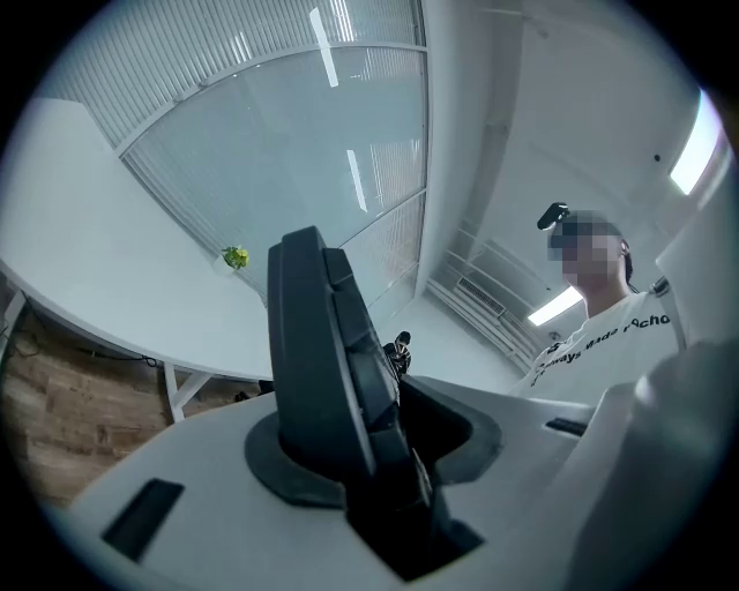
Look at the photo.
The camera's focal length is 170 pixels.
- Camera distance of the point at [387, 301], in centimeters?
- Around 243.0 centimeters.
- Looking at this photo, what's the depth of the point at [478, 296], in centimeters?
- Approximately 256.2 centimeters.
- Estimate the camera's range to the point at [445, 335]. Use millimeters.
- Close to 2866 millimeters.
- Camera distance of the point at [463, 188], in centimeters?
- Around 170.2 centimeters.
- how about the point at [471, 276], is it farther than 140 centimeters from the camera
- yes
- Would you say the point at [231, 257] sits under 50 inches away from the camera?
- yes
